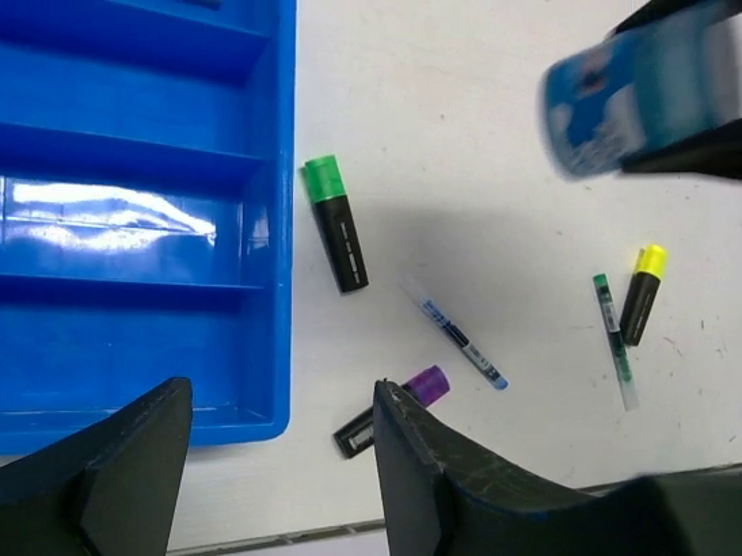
Q: Which side of the fingers is the purple-capped highlighter on, and how far over? Answer in a sentence.
A: Laterally, the purple-capped highlighter lies away from the gripper tips by 109 millimetres to the right.
Q: How far forward must the end effector still travel before its fingertips draw even with the purple-capped highlighter? Answer in a sentence.
A: Looking down the gripper's axis, the fingertips are behind the purple-capped highlighter by 159 millimetres.
Q: How far forward is the blue tray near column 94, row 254, measured from the fingertips along where the gripper points? Answer in a sentence.
A: The remaining forward travel before the fingers are even with the blue tray is 180 millimetres.
Q: What's the along-axis gap between the gripper tips and the blue pen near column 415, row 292? Answer in a sentence.
A: The fingertips would draw even with the blue pen after a forward move of 227 millimetres.
